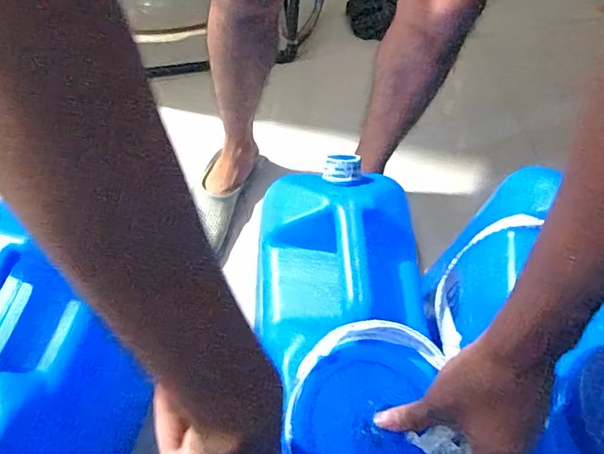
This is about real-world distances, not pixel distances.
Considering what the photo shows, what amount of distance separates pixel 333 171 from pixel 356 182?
2.5cm

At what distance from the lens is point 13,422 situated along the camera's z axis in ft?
1.292

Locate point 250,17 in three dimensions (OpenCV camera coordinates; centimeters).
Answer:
(-5.8, -22.8, 51.5)

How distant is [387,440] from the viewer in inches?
14.47

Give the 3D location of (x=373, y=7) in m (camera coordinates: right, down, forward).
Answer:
(0.156, -0.498, 1.095)

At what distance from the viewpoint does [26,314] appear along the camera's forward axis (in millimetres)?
447

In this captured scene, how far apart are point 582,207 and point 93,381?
1.536ft

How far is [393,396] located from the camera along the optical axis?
38.6cm

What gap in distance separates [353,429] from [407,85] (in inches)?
17.48

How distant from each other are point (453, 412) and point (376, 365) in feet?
0.250

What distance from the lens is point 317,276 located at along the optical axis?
0.478 metres

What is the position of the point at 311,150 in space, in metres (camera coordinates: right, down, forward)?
(0.020, -0.227, 1.413)

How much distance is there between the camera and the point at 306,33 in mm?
1105

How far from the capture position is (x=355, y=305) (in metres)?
0.411

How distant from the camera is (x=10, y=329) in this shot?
1.452ft

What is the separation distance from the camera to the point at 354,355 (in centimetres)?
40.2

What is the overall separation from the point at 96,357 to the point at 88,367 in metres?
0.014
